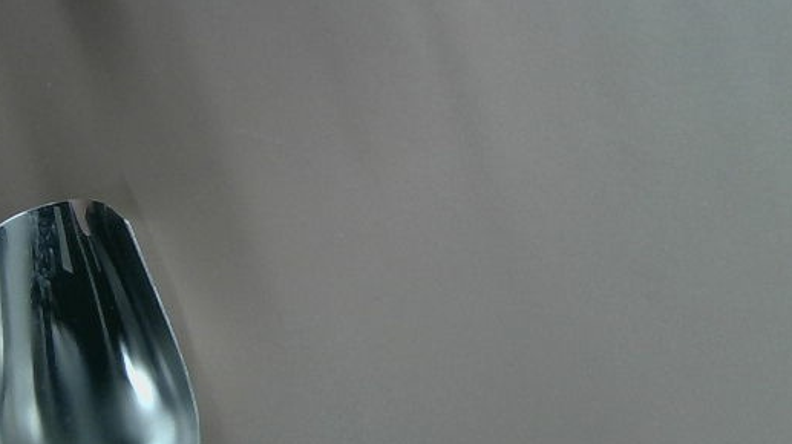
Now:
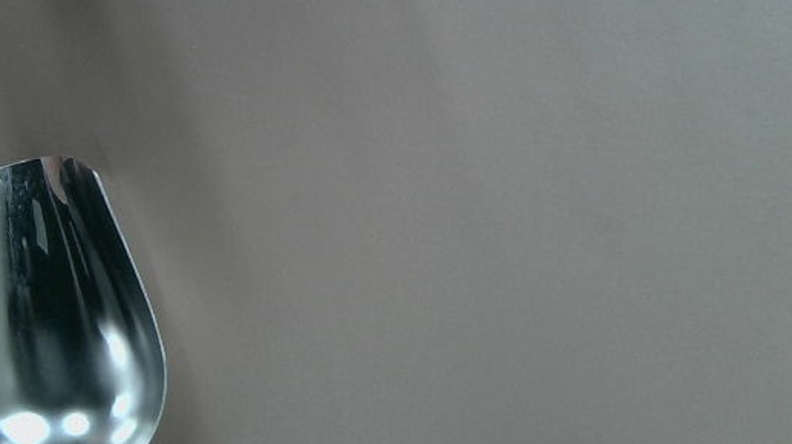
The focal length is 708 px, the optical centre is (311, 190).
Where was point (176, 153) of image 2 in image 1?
[207, 195]
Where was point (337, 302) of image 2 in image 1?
[370, 348]
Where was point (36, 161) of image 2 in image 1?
[63, 204]
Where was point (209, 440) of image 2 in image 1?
out of view
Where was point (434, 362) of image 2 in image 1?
[468, 410]
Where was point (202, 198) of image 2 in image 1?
[233, 241]
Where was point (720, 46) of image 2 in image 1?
[766, 88]
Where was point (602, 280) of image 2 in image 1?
[641, 328]
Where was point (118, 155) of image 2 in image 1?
[147, 197]
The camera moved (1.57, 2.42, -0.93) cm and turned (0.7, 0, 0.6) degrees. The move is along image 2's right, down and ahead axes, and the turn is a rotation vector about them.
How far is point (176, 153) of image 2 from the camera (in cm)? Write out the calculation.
Same point in image 1: (207, 195)
Lens distortion: small
Without the rotation = (207, 195) rotated by (-0.7, 0, -0.6) degrees = (207, 205)
Disparity in y = 205 - 153 = 52 px
Pixels from centre = 205 - 190 = 15 px
Depth = (focal length * move down - pixels from centre * move ahead) / disparity = (708 * 2.42 - 15 * (-0.93)) / 52 = (1713.36 - (-13.95)) / 52 = 1727.31 / 52 = 33.2 cm
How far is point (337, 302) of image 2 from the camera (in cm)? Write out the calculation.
Same point in image 1: (370, 348)
Lens distortion: small
Without the rotation = (370, 348) rotated by (-0.7, 0, -0.6) degrees = (372, 356)
Disparity in y = 356 - 302 = 54 px
Pixels from centre = 356 - 190 = 166 px
Depth = (focal length * move down - pixels from centre * move ahead) / disparity = (708 * 2.42 - 166 * (-0.93)) / 54 = (1713.36 - (-154.38)) / 54 = 1867.74 / 54 = 34.6 cm
